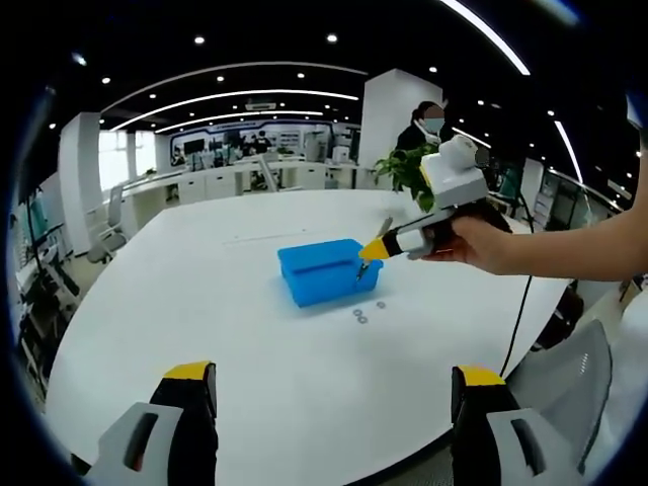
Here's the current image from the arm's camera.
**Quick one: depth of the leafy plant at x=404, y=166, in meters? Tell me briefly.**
Measured from the camera, the leafy plant at x=404, y=166 is 0.684 meters away.

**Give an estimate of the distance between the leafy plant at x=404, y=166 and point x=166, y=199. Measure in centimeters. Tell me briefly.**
From the leafy plant at x=404, y=166 to point x=166, y=199 it is 410.2 centimeters.

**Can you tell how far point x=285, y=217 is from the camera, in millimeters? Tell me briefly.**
Along the camera's viewing axis, point x=285, y=217 is 718 millimeters out.

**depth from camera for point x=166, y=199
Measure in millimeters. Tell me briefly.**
The distance from the camera to point x=166, y=199 is 2909 millimeters.

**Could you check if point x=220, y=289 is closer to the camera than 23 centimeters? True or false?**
false

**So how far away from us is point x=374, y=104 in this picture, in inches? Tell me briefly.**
Seen from the camera, point x=374, y=104 lies at a depth of 105.1 inches.

